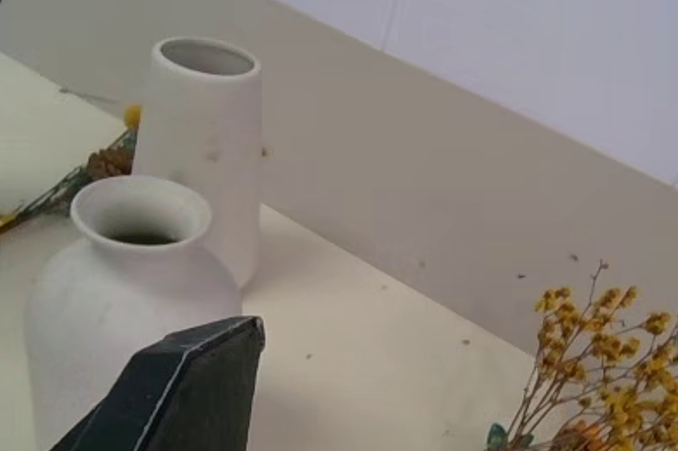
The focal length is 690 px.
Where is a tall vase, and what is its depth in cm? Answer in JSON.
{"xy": [141, 280], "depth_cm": 24.3}
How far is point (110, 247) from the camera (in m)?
0.237
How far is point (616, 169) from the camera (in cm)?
83.5
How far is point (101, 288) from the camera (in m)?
0.246
